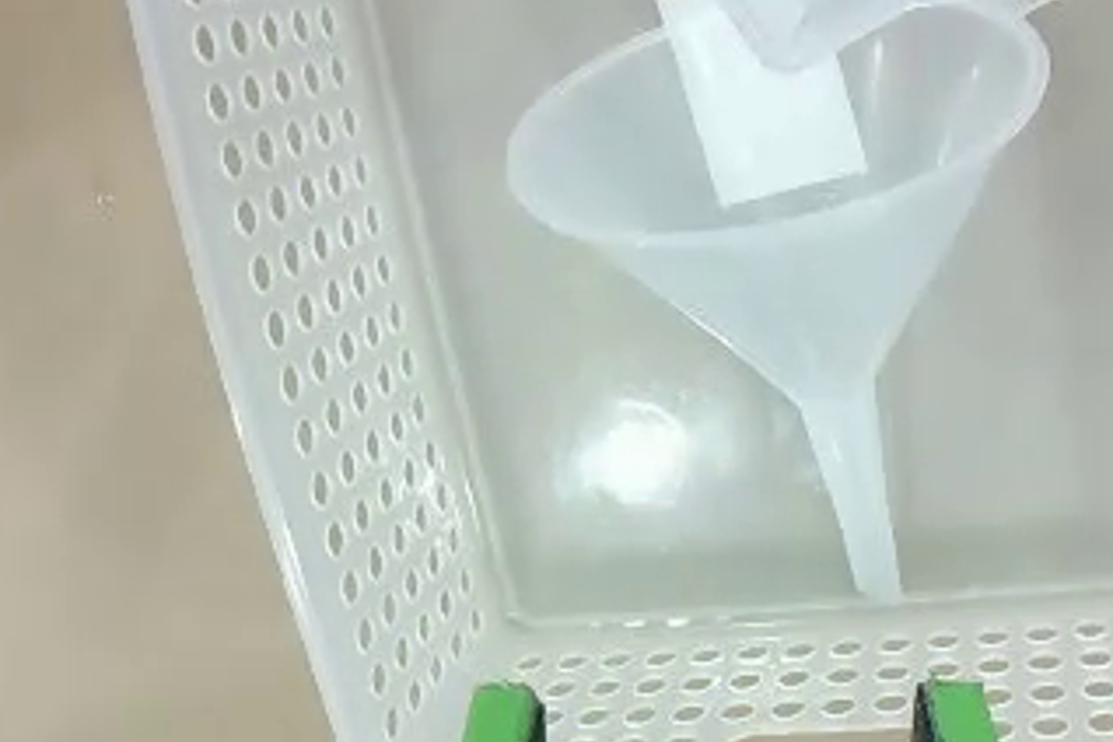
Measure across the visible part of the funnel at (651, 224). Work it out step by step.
Actual size ≈ 10.1 cm
Edge pixels: (507, 183), (918, 302)
Size in the image = √((918 − 507)² + (302 − 183)²) = 428 px
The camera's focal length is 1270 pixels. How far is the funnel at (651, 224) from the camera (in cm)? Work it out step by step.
Distance = focal length × actual size ÷ size in the image = 1270 × 10.1 ÷ 428 = 30.0 cm
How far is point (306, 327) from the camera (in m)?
0.263
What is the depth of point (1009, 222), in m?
0.277
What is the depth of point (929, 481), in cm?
30.2
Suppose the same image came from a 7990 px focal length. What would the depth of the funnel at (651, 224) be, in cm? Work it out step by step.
Distance = focal length × actual size ÷ size in the image = 7990 × 10.1 ÷ 428 = 188.5 cm
